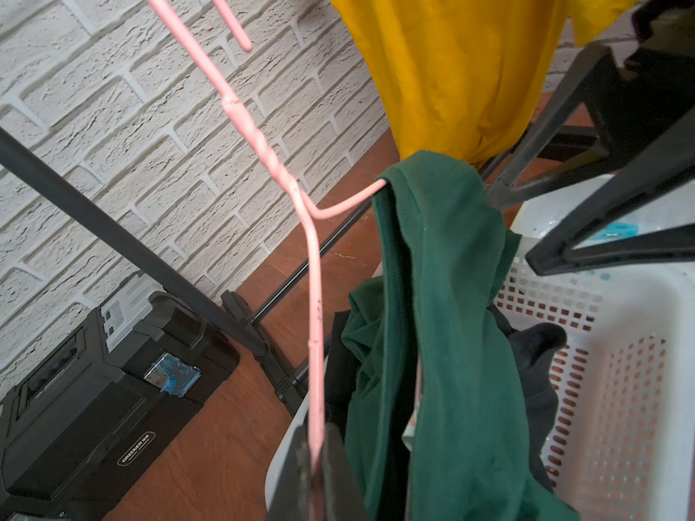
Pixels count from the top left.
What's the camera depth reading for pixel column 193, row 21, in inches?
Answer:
18 inches.
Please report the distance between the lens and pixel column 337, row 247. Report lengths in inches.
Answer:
24 inches.
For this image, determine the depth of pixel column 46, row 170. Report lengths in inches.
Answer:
9 inches.
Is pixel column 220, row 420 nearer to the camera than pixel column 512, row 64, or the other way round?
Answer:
Pixel column 512, row 64.
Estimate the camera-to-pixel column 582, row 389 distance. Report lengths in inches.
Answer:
13 inches.
